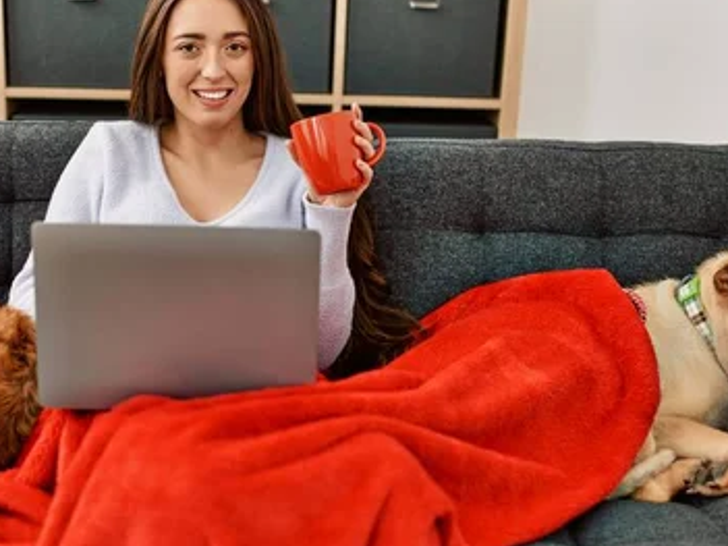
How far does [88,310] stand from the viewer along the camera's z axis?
139 centimetres

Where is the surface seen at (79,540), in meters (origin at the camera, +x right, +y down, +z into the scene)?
(-0.34, 0.32, 1.30)

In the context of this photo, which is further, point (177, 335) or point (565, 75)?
point (565, 75)

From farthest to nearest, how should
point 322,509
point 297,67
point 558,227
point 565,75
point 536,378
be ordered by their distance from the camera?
1. point 565,75
2. point 297,67
3. point 558,227
4. point 536,378
5. point 322,509

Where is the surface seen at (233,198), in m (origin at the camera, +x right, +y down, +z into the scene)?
(-0.23, -0.13, 1.94)

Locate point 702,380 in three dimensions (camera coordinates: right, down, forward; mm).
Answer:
(552, 178, 1894)

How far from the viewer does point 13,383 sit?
5.26 feet

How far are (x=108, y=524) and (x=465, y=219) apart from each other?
100 cm

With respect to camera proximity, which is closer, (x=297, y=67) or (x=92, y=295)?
(x=92, y=295)

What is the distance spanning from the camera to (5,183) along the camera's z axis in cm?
200

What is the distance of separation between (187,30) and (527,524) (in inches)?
37.8

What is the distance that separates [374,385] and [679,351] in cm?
59

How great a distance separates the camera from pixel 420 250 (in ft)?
6.75

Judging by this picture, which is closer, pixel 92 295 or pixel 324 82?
pixel 92 295

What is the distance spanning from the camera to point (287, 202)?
191 cm

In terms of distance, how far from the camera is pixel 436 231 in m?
2.07

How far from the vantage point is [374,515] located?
4.42ft

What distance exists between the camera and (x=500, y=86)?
125 inches

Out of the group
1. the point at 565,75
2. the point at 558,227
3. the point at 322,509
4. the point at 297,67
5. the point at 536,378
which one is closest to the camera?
the point at 322,509

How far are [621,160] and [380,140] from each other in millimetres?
600

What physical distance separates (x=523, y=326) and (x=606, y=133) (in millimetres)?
2004

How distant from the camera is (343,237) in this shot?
1810 mm

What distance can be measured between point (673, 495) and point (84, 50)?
200 cm
